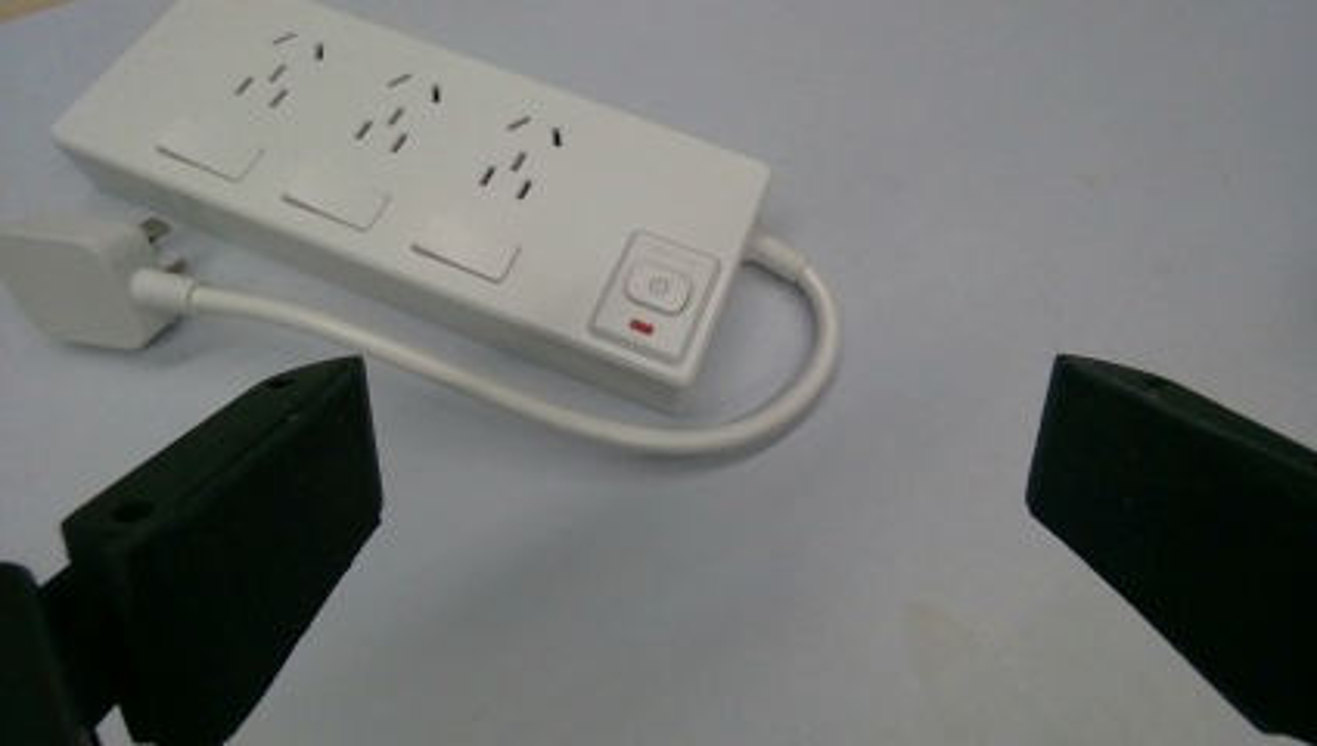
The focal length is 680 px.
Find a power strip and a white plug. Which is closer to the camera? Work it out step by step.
Power strip: at (420, 172), depth ≈ 21.2 cm
White plug: at (72, 281), depth ≈ 18.6 cm
Comparison: 18.6 < 21.2
Answer: white plug
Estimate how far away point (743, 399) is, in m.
0.216
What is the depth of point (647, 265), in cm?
20.3
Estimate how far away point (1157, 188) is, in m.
0.265
